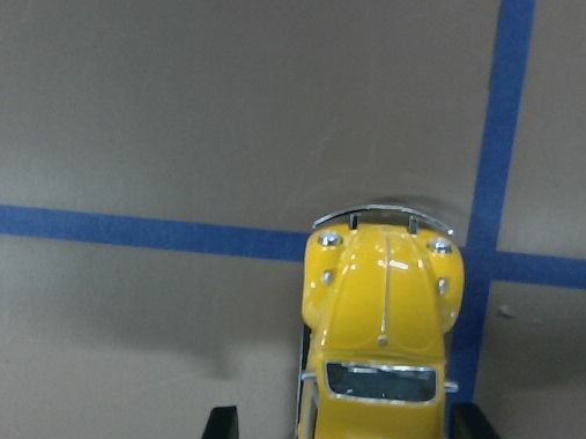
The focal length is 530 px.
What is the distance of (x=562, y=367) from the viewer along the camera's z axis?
17.9cm

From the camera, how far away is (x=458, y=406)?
149 millimetres

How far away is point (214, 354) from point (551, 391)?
0.117 m

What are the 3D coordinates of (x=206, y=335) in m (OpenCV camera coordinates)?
(-0.030, 0.040, 0.183)

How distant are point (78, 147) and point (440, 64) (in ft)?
0.395

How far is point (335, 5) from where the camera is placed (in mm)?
170

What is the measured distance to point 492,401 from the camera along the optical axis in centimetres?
18.1

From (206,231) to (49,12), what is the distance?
8.6 centimetres

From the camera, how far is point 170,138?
6.95 inches

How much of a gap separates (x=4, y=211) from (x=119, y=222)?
39 millimetres

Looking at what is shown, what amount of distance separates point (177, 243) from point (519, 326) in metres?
0.119

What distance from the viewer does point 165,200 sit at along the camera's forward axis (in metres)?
0.179

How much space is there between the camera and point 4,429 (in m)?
0.189

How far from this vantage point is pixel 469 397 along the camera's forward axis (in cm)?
18.2

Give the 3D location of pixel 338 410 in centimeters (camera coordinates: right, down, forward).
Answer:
(1.2, 5.1, 14.1)

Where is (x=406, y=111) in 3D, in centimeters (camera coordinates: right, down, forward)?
(3.6, -3.5, 17.3)

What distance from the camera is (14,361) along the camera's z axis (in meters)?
0.186
